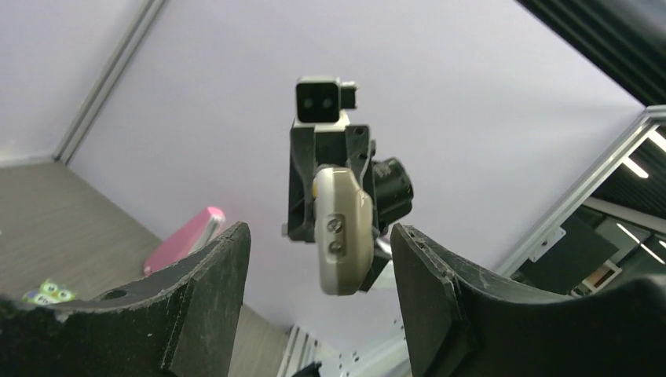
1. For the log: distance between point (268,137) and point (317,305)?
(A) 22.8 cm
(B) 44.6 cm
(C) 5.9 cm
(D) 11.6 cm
B
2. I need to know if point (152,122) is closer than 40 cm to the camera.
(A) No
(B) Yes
A
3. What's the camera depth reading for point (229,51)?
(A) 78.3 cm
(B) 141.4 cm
A
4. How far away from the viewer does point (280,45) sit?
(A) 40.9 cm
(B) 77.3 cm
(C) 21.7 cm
B
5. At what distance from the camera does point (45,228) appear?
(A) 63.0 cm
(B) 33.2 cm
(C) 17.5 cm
A
